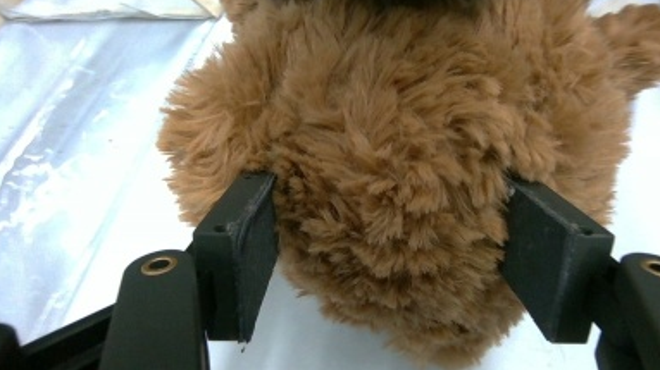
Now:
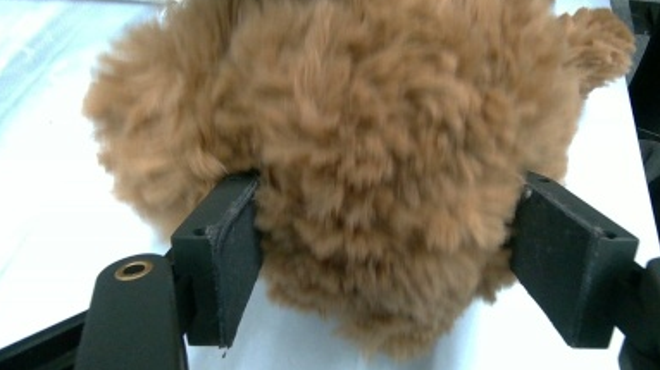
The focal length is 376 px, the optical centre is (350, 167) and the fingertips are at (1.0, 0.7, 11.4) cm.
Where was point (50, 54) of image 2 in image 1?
[107, 74]
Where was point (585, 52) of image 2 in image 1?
[630, 53]
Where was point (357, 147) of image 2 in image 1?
[410, 173]
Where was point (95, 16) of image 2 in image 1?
[142, 36]
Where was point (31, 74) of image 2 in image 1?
[92, 95]
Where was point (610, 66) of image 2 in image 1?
out of view
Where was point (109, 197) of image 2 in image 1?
[175, 220]
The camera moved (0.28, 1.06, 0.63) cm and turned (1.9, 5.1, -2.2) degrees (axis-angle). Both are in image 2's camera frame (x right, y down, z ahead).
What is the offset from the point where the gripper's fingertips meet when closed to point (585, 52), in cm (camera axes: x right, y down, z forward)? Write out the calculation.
Same point in image 1: (630, 53)
Lens distortion: small
Without the rotation = (630, 53) rotated by (-1.9, -5.1, 2.2) degrees = (583, 82)
Disparity in y = 82 - 52 = 30 px
Pixels from centre = 82 - 167 = -85 px
Depth = (focal length * move down - pixels from centre * move ahead) / disparity = (376 * 1.06 - (-85) * 0.63) / 30 = (398.56 - (-53.55)) / 30 = 452.11 / 30 = 15.1 cm
Right of the camera ≈ 9.6 cm
Down from the camera ≈ -4.7 cm
Offset = (right, down, depth) - fingertips = (9.6, -4.7, 15.1) - (1.0, 0.7, 11.4) = (8.6, -5.4, 3.7) cm
Would closing now pinch that exact spot? no
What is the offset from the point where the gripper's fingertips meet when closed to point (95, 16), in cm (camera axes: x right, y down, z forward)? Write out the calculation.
Same point in image 1: (142, 36)
Lens distortion: small
Without the rotation = (142, 36) rotated by (-1.9, -5.1, 2.2) degrees = (104, 34)
Disparity in y = 34 - 16 = 18 px
Pixels from centre = 34 - 167 = -133 px
Depth = (focal length * move down - pixels from centre * move ahead) / disparity = (376 * 1.06 - (-133) * 0.63) / 18 = (398.56 - (-83.79)) / 18 = 482.35 / 18 = 26.8 cm
Right of the camera ≈ -18.4 cm
Down from the camera ≈ -10.9 cm
Offset = (right, down, depth) - fingertips = (-18.4, -10.9, 26.8) - (1.0, 0.7, 11.4) = (-19.4, -11.6, 15.4) cm
Would closing now pinch that exact spot? no
